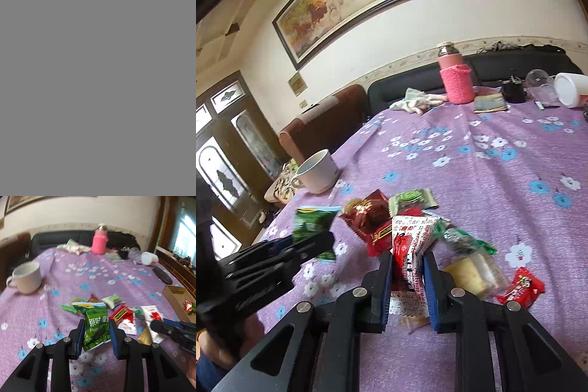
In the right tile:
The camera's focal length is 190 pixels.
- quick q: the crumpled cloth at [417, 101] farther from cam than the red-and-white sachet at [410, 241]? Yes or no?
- Yes
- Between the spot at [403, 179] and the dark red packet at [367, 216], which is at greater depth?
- My answer is the spot at [403, 179].
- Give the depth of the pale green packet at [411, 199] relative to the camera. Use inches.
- Roughly 8.4 in.
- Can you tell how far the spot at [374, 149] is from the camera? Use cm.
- Somewhere near 42.9 cm.
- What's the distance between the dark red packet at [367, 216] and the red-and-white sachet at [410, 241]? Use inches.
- Somewhere around 4.3 in.
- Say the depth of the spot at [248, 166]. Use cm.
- 245.4 cm.
